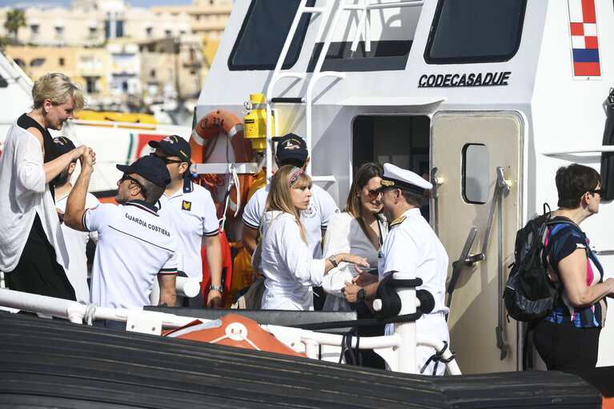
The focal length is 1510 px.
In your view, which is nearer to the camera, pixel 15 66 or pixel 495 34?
pixel 495 34

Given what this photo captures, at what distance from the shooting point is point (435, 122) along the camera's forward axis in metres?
9.55

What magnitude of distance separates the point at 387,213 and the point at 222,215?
4.71m

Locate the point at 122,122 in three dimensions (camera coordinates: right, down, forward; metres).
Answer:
(-3.31, -1.47, 27.16)

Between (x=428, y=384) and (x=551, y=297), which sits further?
(x=551, y=297)

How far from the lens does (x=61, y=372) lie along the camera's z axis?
484 cm

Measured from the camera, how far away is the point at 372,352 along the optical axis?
8336 millimetres

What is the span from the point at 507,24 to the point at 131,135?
17766 millimetres

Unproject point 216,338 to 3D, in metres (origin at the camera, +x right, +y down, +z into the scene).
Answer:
(-0.35, 0.52, 5.80)

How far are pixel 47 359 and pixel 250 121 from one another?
21.0ft

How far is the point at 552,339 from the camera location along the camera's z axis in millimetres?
7918

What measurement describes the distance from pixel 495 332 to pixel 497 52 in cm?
172

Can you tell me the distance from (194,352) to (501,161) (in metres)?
3.90

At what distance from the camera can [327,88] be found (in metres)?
11.0

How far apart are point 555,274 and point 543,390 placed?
7.49 ft

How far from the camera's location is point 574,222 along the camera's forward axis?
787 centimetres

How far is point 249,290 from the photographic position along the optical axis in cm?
979

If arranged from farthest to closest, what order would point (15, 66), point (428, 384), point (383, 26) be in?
point (15, 66)
point (383, 26)
point (428, 384)

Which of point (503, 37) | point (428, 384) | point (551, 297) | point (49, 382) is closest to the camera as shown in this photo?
point (49, 382)

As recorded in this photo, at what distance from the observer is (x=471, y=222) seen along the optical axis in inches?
366

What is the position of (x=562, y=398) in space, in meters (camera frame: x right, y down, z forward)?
(0.93, 0.71, 5.54)

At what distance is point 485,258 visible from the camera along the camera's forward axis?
9.05 meters

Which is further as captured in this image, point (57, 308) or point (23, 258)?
point (23, 258)
